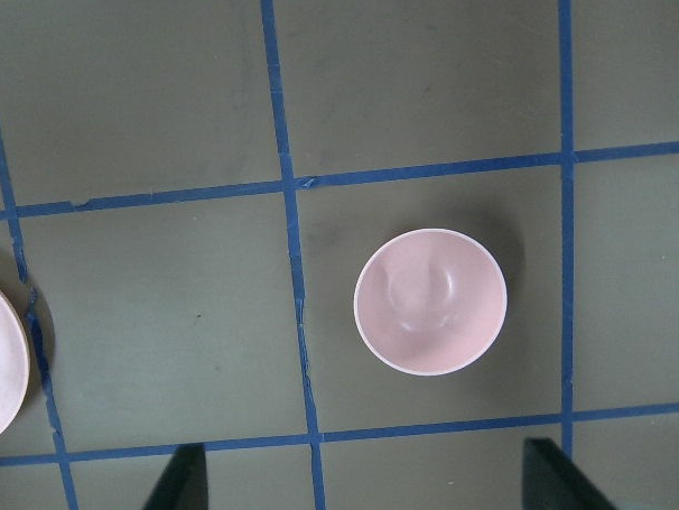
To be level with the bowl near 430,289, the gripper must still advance 29.5cm.
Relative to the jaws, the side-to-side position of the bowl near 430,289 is 7.9cm right.
